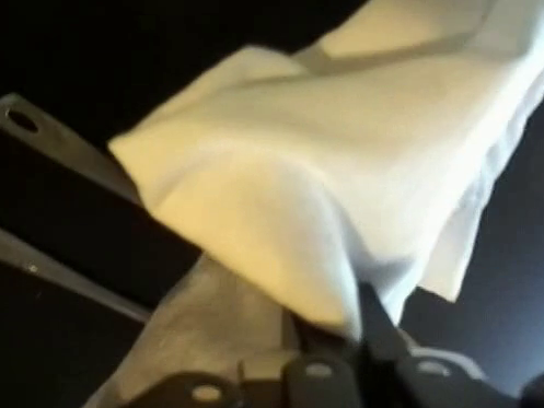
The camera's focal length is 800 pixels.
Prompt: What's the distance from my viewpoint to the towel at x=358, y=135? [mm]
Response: About 161 millimetres from the camera.

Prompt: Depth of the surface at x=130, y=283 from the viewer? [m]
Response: Close to 0.46 metres.

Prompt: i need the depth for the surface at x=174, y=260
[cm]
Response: I'd estimate 46 centimetres.

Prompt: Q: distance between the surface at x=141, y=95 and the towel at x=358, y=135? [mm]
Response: Best guess: 255 millimetres.

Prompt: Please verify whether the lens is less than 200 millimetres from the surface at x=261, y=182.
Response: Yep

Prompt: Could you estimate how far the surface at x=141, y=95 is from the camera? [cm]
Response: The surface at x=141, y=95 sits about 40 centimetres away.

